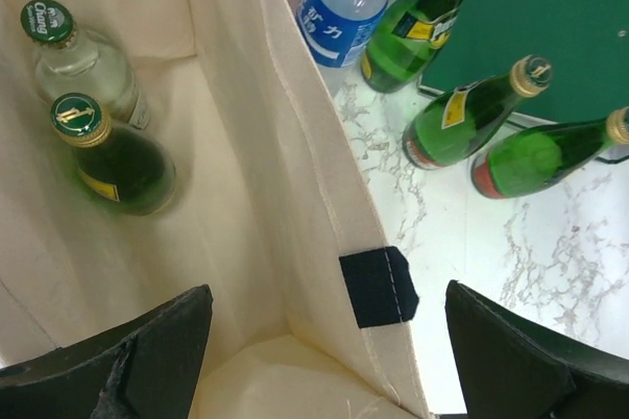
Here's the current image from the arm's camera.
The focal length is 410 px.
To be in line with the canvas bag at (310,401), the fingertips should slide one centimetre to the left.
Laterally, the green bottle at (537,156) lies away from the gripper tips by twenty centimetres to the right.
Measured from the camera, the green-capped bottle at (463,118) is thirty-six centimetres away.
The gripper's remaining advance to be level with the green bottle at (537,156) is twenty-three centimetres.
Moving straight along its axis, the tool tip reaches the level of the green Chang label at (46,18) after seventeen centimetres.
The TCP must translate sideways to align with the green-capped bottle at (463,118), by twelve centimetres to the right.
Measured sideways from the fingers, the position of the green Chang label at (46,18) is sixteen centimetres to the left.
